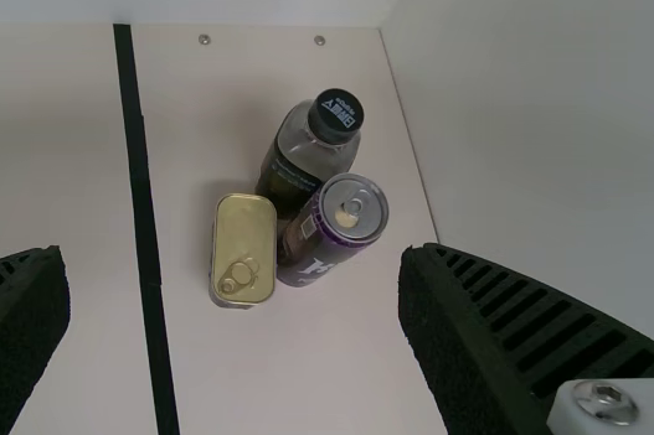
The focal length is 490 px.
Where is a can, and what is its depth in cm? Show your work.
Pixel: (344, 218)
Opposite edges: (303, 207), (352, 256)
Apparent size = √((352 - 303)² + (256 - 207)²) = 69 px
True size ≈ 5.2 cm
Distance = focal length · true size / apparent size = 490 · 5.2 / 69 = 36.9 cm
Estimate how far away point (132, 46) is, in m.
0.527
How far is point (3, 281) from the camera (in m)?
0.094
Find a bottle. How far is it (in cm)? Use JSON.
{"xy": [315, 141], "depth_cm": 37.6}
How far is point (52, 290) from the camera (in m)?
0.103
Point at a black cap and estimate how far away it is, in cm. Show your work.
Pixel: (335, 117)
Opposite edges: (324, 141), (348, 92)
Apparent size = √((348 - 324)² + (141 - 92)²) = 55 px
True size ≈ 4.2 cm
Distance = focal length · true size / apparent size = 490 · 4.2 / 55 = 37.4 cm
